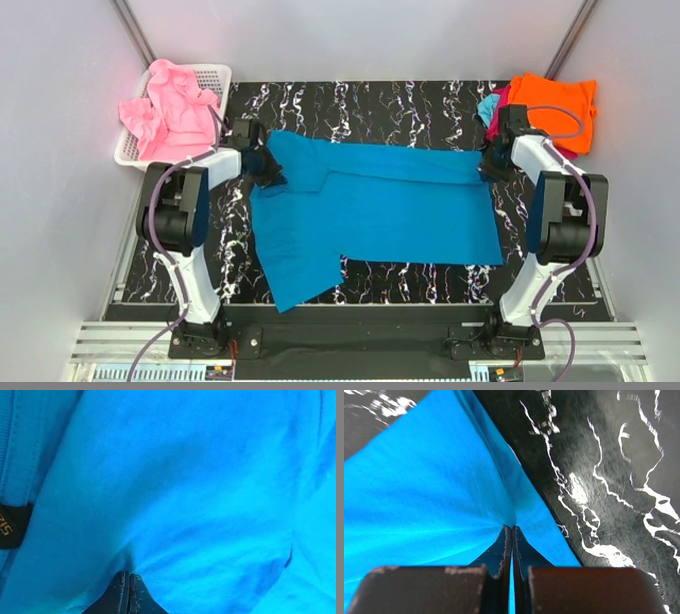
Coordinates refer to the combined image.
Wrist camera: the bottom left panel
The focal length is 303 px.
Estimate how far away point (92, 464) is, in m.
0.11
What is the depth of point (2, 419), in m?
0.09
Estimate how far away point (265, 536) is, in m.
0.18
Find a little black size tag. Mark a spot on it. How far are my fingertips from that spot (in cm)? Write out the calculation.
Where the fingertips would meet: at (129, 581), depth ~ 14.9 cm
Little black size tag: at (9, 523), depth ~ 10.6 cm
Forward = object depth - fingertip depth = 10.6 - 14.9 = -4.3 cm
Right of the fingertips ~ -4.2 cm
Down from the fingertips ~ -2.6 cm
Straight-line distance = sqrt(forward**2 + right**2 + down**2) = sqrt((-4.3)**2 + (-4.2)**2 + (-2.6)**2) = 6.5 cm
